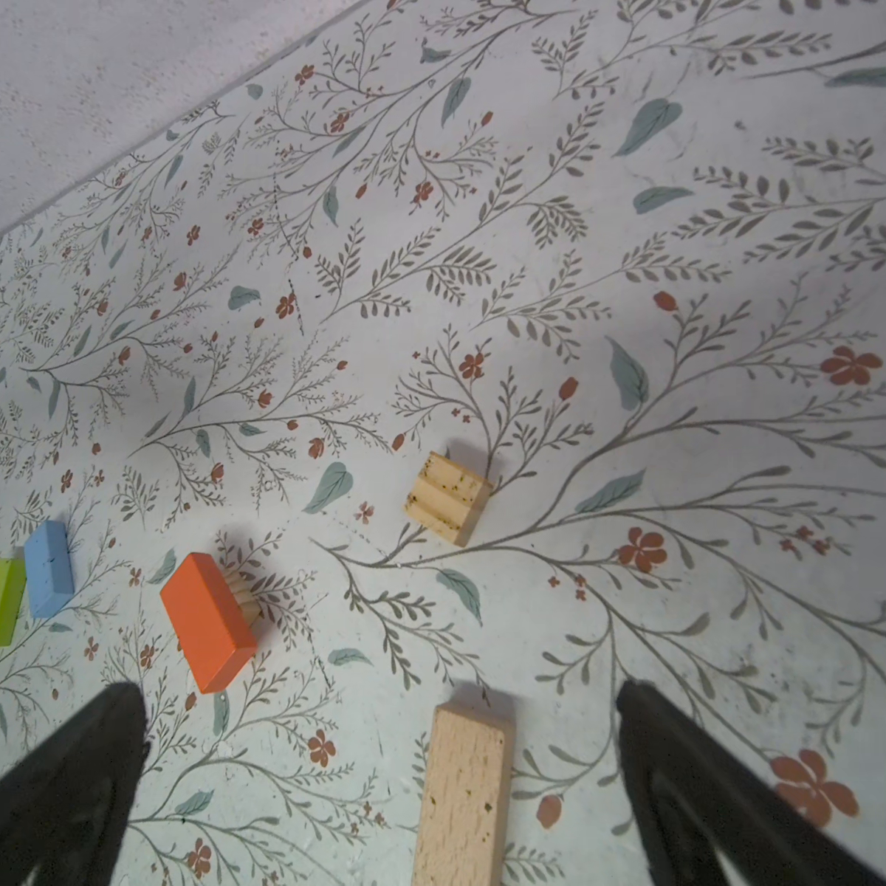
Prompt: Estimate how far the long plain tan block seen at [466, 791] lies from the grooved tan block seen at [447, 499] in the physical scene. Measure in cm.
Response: About 10.2 cm

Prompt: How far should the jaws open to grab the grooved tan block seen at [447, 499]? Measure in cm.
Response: About 3.2 cm

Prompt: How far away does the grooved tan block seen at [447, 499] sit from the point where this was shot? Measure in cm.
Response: About 21.6 cm

